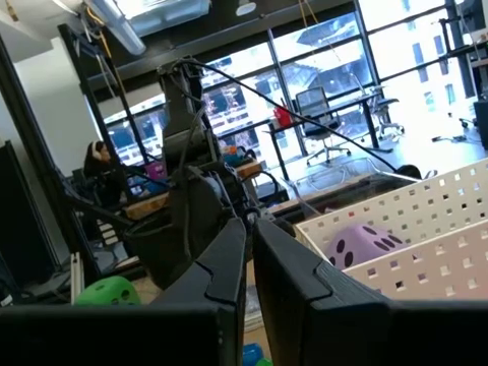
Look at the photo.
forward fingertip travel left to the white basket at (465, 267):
13.8 cm
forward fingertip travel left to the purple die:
20.9 cm
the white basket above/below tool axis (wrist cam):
down: 10.8 cm
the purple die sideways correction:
right: 13.4 cm
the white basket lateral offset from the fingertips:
right: 19.1 cm
